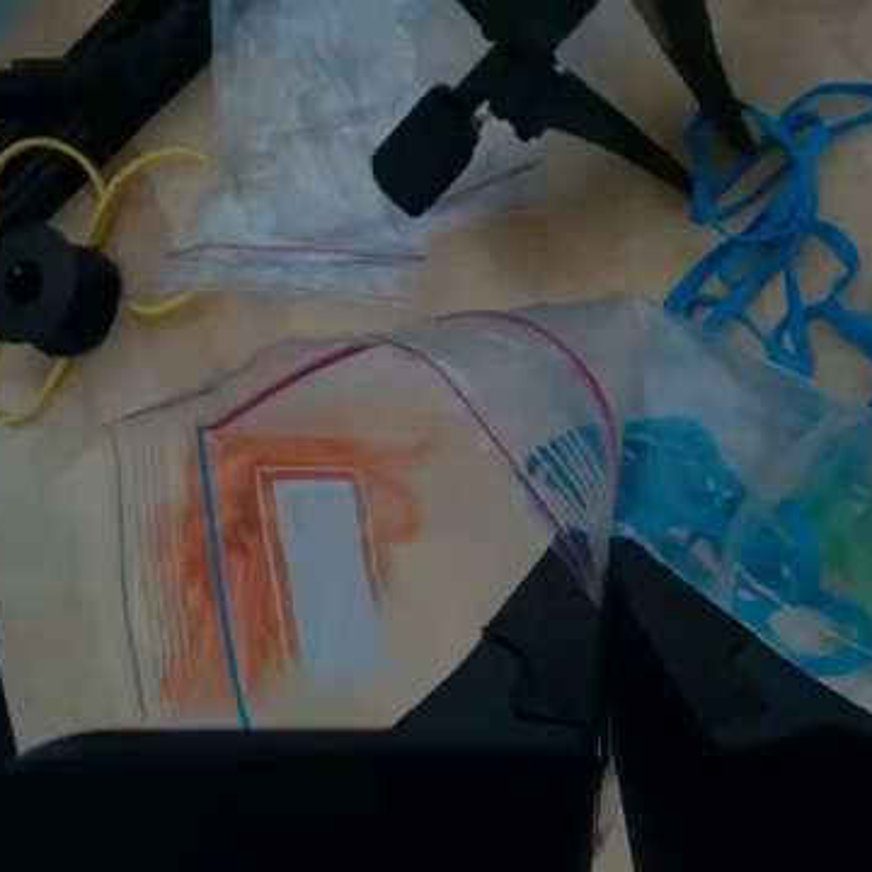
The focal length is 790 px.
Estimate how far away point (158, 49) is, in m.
0.448
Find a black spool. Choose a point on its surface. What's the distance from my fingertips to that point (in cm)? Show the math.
Where the fingertips would meet: pixel (588, 571), depth ≈ 10.9 cm
Black spool: pixel (49, 282), depth ≈ 41.9 cm
Ahead = object depth - fingertip depth = 41.9 - 10.9 = 31.0 cm
Right of the fingertips ≈ -25.8 cm
Down from the fingertips ≈ -10.1 cm
Total distance = √(ahead² + right² + down²) = √(31.0² + (-25.8)² + (-10.1)²) = 41.6 cm
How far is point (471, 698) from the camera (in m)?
0.062
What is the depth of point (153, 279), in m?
0.439
